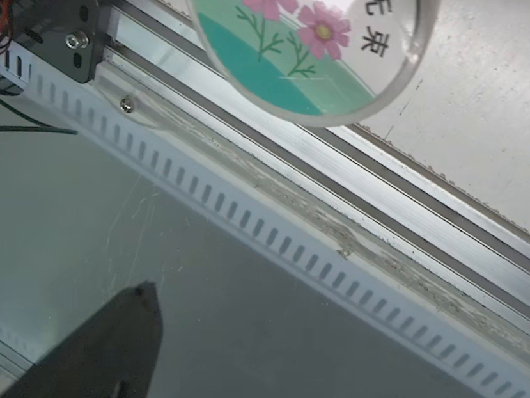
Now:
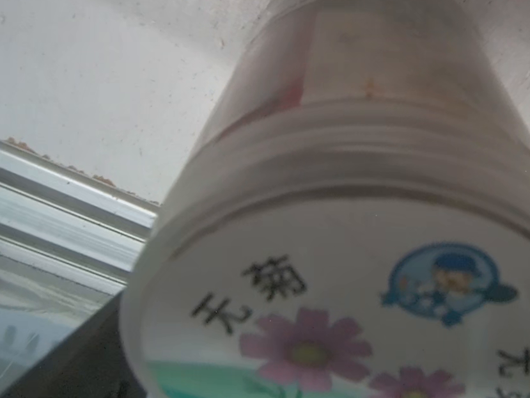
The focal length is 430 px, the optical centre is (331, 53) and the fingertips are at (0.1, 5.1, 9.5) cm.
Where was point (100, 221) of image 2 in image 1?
[197, 57]
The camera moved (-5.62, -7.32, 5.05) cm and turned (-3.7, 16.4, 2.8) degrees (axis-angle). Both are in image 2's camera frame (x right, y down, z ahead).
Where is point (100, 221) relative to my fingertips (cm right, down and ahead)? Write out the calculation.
Match in image 1: (197, 57)
Lens distortion: small
Without the rotation = (197, 57) rotated by (3.7, -16.4, -2.8) degrees = (44, 38)
Shift in y = 38 - 221 = -183 px
Pixels from centre = 38 - 53 = -15 px
Depth = (focal length * move down - pixels from centre * move ahead) / shift = (430 * (-7.32) - (-15) * 5.05) / (-183) = (-3147.6 - (-75.75)) / (-183) = -3071.85 / (-183) = 16.8 cm
Right of the camera ≈ -9.1 cm
Down from the camera ≈ 6.1 cm
Offset = (right, down, depth) - fingertips = (-9.1, 6.1, 16.8) - (0.1, 5.1, 9.5) = (-9.2, 1.0, 7.3) cm
Between the fingers? no
